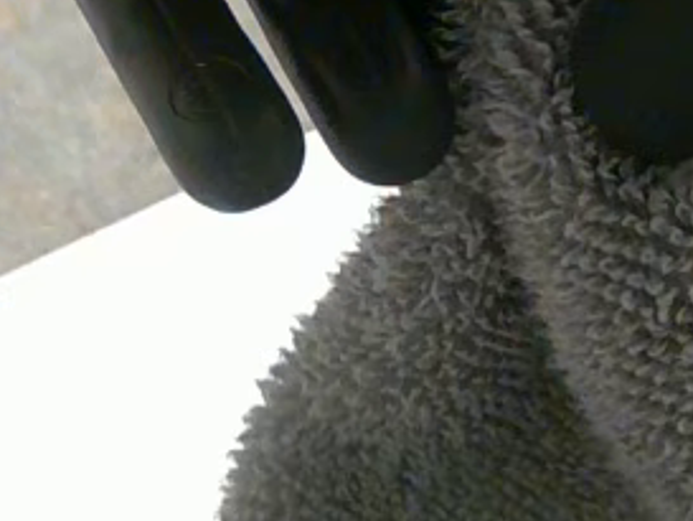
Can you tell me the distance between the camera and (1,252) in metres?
0.66

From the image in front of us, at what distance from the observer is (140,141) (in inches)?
25.61

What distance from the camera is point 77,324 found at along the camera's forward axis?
55.3 centimetres

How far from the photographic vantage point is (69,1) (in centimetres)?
61.3

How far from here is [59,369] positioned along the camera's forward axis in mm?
516

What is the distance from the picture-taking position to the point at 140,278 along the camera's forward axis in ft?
1.88

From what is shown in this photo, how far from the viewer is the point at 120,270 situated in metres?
0.59
